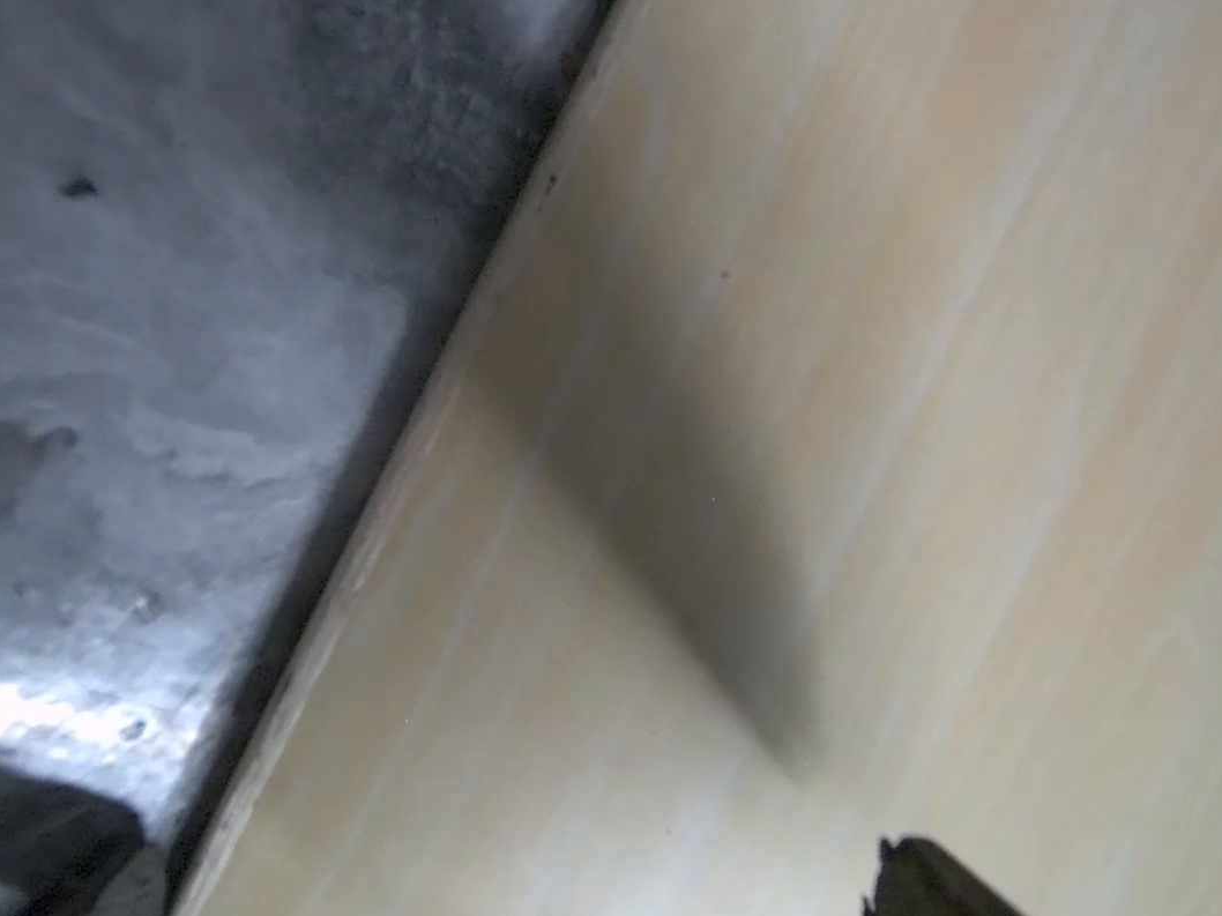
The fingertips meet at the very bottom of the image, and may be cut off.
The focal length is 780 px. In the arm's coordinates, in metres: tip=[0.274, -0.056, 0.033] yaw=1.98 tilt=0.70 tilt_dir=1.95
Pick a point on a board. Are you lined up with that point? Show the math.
Board: pixel (1022, 452)
Going straight down, the gripper lands at: (437, 796)
Offset right in the picture ≈ 0.090 m
Offset up in the picture ≈ 0.033 m
Picture right, in the arm's axes = (cos(yaw), sin(yaw)) = (cos(1.98), sin(1.98)) = (-0.398, 0.917)
Picture up, in the arm's axes = (-sin(yaw), cos(yaw)) = (-0.917, -0.398)
Move = offset right × picture right + offset up × picture up = 0.090 × (-0.398, 0.917) + 0.033 × (-0.917, -0.398) = (-0.066, 0.069) m
Goal = tip + move = (0.274, -0.056) + (-0.066, 0.069) = (0.208, 0.013) m
Length of the move = √((-0.066)² + 0.069²) = 0.095 m
Lined up (within 0.02 m)? 0.095 ≥ 0.02, so no
